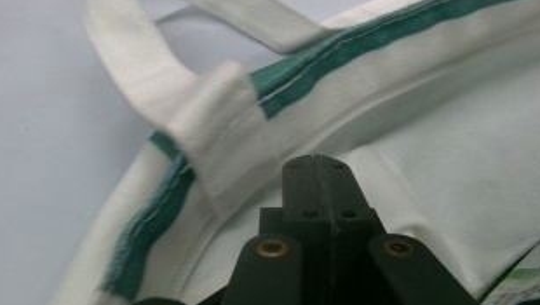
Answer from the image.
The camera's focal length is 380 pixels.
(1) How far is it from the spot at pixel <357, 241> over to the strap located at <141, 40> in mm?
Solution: 106
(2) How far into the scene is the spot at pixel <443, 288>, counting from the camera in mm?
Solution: 59
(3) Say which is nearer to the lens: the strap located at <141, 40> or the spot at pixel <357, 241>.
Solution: spot at pixel <357, 241>
